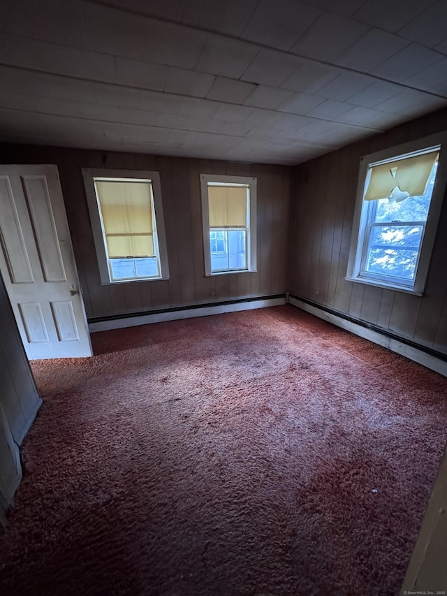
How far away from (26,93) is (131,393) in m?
2.51

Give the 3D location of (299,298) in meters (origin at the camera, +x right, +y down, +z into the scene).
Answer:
(1.37, 0.00, 4.17)

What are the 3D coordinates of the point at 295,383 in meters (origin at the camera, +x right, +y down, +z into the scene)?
(0.69, 0.82, 2.23)

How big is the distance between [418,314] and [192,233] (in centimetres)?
303

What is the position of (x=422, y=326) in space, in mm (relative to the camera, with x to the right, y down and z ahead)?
(2087, 300, 2420)

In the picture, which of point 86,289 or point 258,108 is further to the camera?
point 86,289

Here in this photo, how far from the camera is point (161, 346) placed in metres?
2.97

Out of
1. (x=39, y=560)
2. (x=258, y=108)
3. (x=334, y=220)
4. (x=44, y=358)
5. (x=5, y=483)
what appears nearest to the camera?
(x=39, y=560)

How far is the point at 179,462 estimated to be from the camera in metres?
1.50

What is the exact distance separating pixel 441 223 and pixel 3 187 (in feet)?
13.6

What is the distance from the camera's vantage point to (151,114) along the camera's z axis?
206 cm

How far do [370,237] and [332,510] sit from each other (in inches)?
111

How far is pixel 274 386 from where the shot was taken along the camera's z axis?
2191mm

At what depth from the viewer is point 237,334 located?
3270 mm

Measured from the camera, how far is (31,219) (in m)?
2.31

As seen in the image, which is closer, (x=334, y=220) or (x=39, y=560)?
(x=39, y=560)

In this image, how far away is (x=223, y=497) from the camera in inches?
50.9

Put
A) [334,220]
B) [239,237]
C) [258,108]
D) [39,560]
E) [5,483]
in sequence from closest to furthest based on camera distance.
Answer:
[39,560] < [5,483] < [258,108] < [334,220] < [239,237]

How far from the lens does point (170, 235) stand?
3.48 meters

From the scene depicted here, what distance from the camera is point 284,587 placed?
38.1 inches

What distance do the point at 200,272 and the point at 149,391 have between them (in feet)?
6.97

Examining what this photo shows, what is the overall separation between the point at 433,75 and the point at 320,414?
8.34 ft
